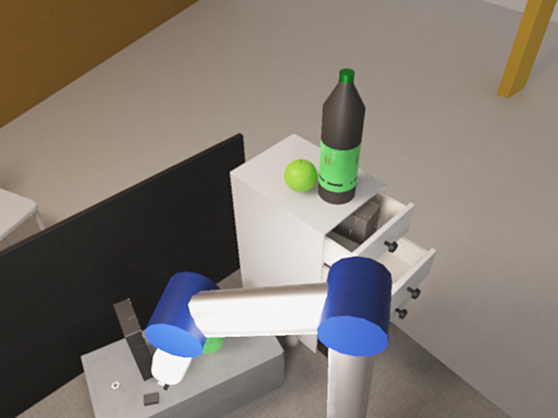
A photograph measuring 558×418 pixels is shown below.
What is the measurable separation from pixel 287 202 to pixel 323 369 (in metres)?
0.527

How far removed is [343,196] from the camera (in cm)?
109.9

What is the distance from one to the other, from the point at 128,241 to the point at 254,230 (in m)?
0.486

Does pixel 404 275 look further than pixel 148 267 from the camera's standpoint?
No

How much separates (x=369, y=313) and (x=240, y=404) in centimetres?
82.6

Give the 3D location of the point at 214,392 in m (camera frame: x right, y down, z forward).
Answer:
(-0.156, 0.440, 1.156)

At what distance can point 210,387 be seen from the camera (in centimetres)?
113.5

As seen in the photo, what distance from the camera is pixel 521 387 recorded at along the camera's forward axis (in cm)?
202.8

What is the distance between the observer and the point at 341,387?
2.319 feet

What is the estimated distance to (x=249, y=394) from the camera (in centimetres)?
125.3

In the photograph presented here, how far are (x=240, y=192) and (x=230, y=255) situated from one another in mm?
764

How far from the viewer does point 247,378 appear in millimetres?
1191

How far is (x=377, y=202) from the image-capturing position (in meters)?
1.198

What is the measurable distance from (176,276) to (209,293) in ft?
0.235

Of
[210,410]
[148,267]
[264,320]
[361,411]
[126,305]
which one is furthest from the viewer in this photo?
[148,267]

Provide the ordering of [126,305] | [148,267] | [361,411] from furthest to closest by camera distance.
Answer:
[148,267] > [126,305] > [361,411]

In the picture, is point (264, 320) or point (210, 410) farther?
point (210, 410)

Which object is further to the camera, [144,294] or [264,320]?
[144,294]

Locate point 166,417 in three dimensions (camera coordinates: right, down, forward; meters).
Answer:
(-0.261, 0.487, 1.126)

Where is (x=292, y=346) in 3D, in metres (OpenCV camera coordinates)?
(0.039, 0.394, 1.383)

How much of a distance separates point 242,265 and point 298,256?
0.312 meters

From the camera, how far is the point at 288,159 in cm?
124.2

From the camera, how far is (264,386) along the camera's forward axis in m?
1.262
